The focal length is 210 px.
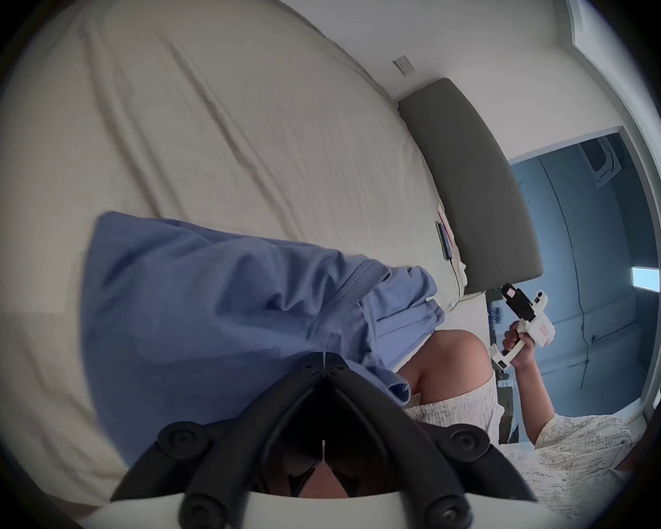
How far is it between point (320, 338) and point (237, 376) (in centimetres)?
7.1

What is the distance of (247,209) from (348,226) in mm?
139

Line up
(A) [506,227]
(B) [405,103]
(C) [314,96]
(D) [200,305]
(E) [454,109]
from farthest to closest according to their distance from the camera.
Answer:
1. (B) [405,103]
2. (E) [454,109]
3. (A) [506,227]
4. (C) [314,96]
5. (D) [200,305]

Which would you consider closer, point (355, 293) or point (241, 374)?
point (241, 374)

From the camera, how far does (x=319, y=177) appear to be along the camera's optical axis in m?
0.244

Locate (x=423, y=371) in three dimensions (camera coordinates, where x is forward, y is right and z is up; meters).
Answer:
(0.384, 0.203, -0.232)

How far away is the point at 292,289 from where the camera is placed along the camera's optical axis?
14.0cm

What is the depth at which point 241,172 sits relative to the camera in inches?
6.34

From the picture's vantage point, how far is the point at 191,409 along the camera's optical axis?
0.083 meters

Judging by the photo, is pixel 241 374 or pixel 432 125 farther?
pixel 432 125

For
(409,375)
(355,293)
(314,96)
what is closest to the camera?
(355,293)

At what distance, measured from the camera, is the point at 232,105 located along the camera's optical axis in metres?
0.166

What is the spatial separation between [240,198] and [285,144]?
105mm

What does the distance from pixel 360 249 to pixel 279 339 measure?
0.170 metres

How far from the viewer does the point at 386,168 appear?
0.456m

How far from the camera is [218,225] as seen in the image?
0.137 metres

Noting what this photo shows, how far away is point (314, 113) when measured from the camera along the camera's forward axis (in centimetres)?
28.6

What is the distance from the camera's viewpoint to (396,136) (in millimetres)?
691

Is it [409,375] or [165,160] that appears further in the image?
[409,375]

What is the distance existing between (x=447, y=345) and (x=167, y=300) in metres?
0.467

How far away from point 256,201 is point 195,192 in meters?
0.055

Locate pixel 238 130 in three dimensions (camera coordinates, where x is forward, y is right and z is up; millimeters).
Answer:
(167, -92, 136)

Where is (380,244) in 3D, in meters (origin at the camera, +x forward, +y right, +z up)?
(0.320, 0.079, 0.032)
